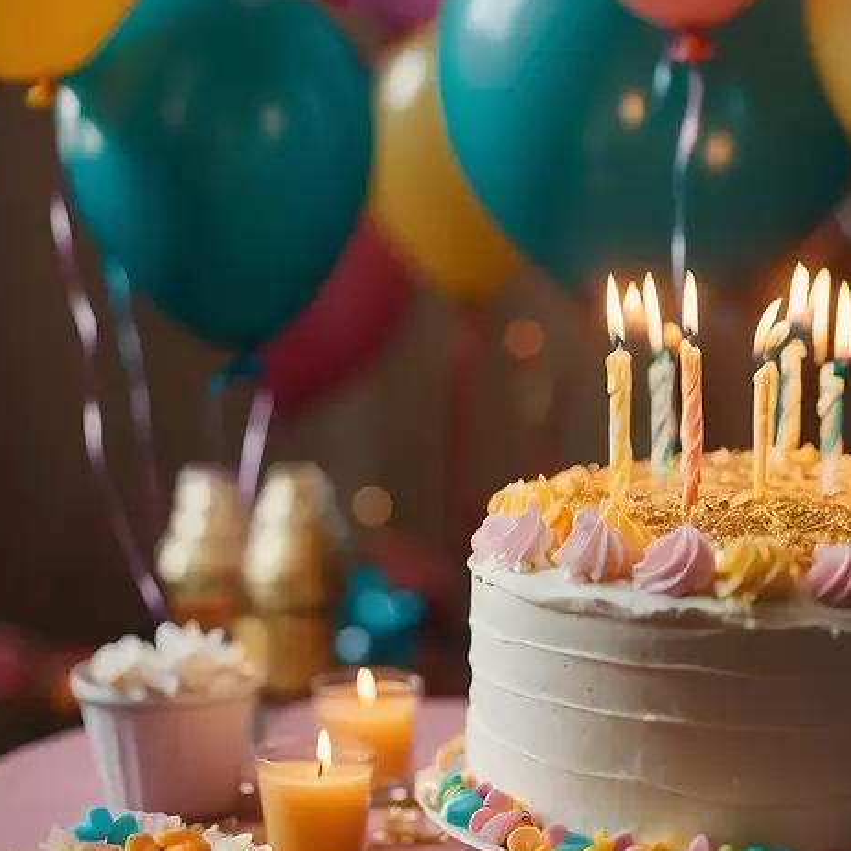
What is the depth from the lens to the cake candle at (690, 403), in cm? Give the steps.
Edges: (692, 275), (690, 506)
Physical size across the line of sight ~ 22.7 cm
Apparent size = sqrt((692 - 690)**2 + (506 - 275)**2) = 231 px
Focal length ~ 2100 px
Distance = focal length * physical size / apparent size = 2100 * 22.7 / 231 = 206.4 cm
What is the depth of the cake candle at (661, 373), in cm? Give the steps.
Edges: (653, 273), (661, 475)
Physical size across the line of sight ~ 21.0 cm
Apparent size = sqrt((661 - 653)**2 + (475 - 273)**2) = 202 px
Distance = focal length * physical size / apparent size = 2100 * 21.0 / 202 = 218.3 cm
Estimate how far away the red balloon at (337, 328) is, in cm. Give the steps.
Edges: (396, 254), (276, 409)
Physical size across the line of sight ~ 33.6 cm
Apparent size = sqrt((396 - 276)**2 + (409 - 254)**2) = 196 px
Distance = focal length * physical size / apparent size = 2100 * 33.6 / 196 = 360.0 cm
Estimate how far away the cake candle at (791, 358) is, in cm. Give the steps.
Edges: (801, 263), (784, 454)
Physical size across the line of sight ~ 20.7 cm
Apparent size = sqrt((801 - 784)**2 + (454 - 263)**2) = 192 px
Distance = focal length * physical size / apparent size = 2100 * 20.7 / 192 = 226.4 cm
